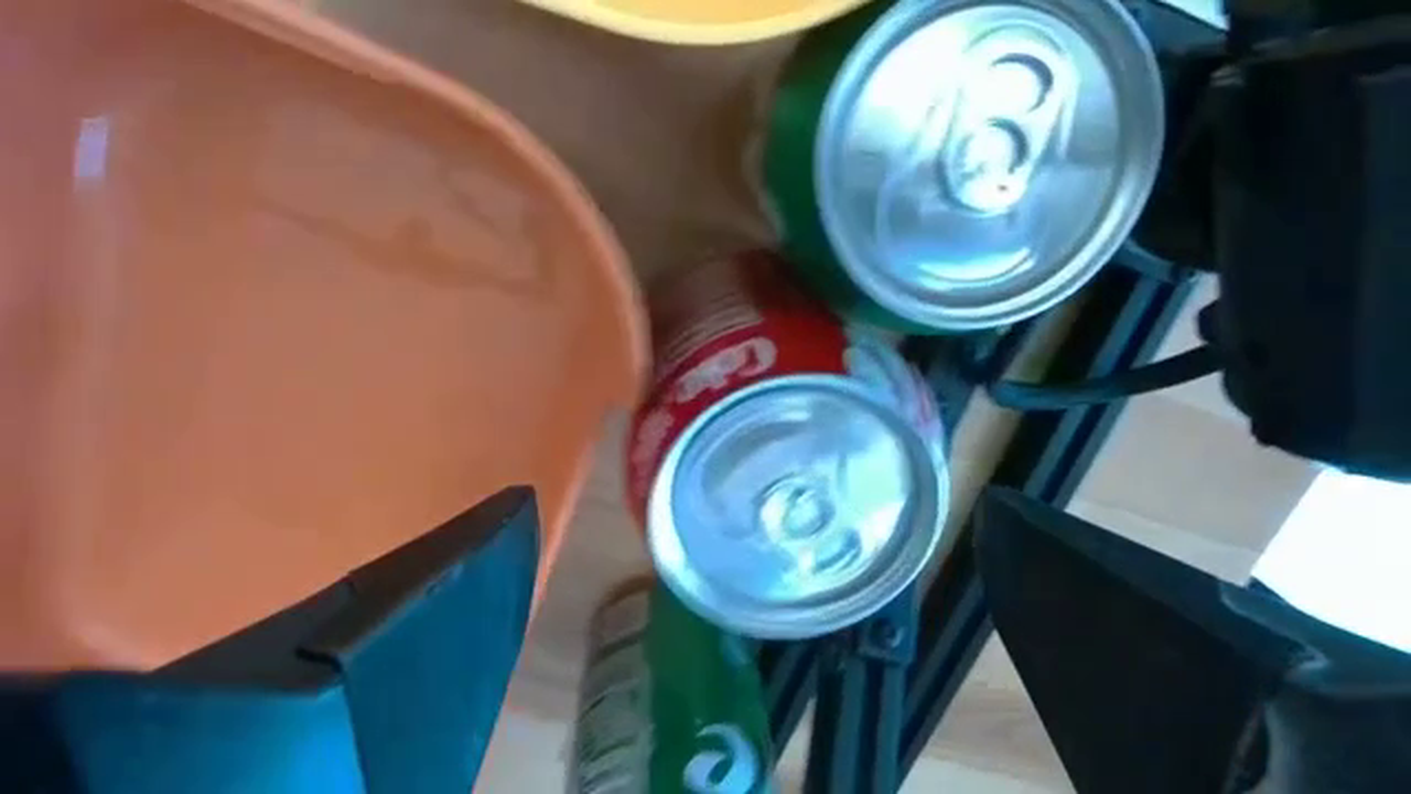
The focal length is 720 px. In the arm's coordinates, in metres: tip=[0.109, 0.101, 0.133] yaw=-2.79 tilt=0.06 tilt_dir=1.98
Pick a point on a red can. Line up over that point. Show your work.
Red can: at (785, 497)
Where the gripper would land: (760, 445)
Offset right in the image ≈ 0.005 m
Offset up in the image ≈ -0.012 m
Image right, in the arm's axes = (cos(yaw), sin(yaw)) = (cos(-2.79), sin(-2.79)) = (-0.939, -0.344)
Image up, in the arm's axes = (-sin(yaw), cos(yaw)) = (0.344, -0.939)
Move = offset right × image right + offset up × image up = 0.005 × (-0.939, -0.344) + (-0.012) × (0.344, -0.939) = (-0.009, 0.010) m
Target = tip + move = (0.109, 0.101) + (-0.009, 0.010) = (0.100, 0.111) m
Length of the move = √((-0.009)² + 0.010²) = 0.013 m
Already lined up (within 0.02 m)? 0.013 < 0.02, so yes
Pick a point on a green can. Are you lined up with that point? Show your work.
Green can: at (968, 144)
Where the gripper would land: (760, 445)
Offset right in the image ≈ 0.032 m
Offset up in the image ≈ 0.052 m
Image right, in the arm's axes = (cos(yaw), sin(yaw)) = (cos(-2.79), sin(-2.79)) = (-0.939, -0.344)
Image up, in the arm's axes = (-sin(yaw), cos(yaw)) = (0.344, -0.939)
Move = offset right × image right + offset up × image up = 0.032 × (-0.939, -0.344) + 0.052 × (0.344, -0.939) = (-0.012, -0.060) m
Target = tip + move = (0.109, 0.101) + (-0.012, -0.060) = (0.097, 0.041) m
Length of the move = √((-0.012)² + (-0.060)²) = 0.061 m
Lined up (within 0.02 m)? 0.061 ≥ 0.02, so no
